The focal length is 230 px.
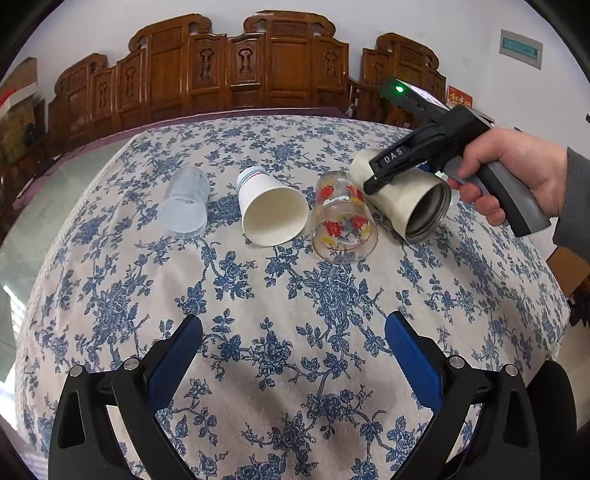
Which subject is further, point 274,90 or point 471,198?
point 274,90

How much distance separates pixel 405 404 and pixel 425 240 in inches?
8.39

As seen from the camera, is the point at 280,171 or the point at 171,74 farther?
the point at 171,74

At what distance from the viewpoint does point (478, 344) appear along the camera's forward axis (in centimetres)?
16.8

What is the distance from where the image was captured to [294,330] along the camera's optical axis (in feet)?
0.59

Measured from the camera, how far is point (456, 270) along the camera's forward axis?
0.791 ft

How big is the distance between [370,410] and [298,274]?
0.14m

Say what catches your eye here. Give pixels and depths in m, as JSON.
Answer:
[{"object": "frosted plastic cup", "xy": [185, 205], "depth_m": 0.229}, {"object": "cream metal-lined cup", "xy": [406, 199], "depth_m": 0.224}, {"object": "floral tablecloth", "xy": [295, 314], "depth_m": 0.191}, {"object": "white paper cup", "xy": [269, 210], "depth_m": 0.222}]

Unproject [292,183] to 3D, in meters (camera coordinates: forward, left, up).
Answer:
(0.340, 0.003, 0.086)

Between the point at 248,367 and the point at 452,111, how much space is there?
279 millimetres

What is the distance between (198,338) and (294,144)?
0.43 metres

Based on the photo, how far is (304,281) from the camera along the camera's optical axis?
21.7 centimetres

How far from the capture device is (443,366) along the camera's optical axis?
0.06 m

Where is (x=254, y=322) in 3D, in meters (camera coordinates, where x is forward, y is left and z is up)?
(0.183, 0.035, -0.070)

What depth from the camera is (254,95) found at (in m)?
1.06

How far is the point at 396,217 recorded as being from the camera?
0.24 m

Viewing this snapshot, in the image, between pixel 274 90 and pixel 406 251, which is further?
pixel 274 90

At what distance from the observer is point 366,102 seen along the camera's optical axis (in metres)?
0.90
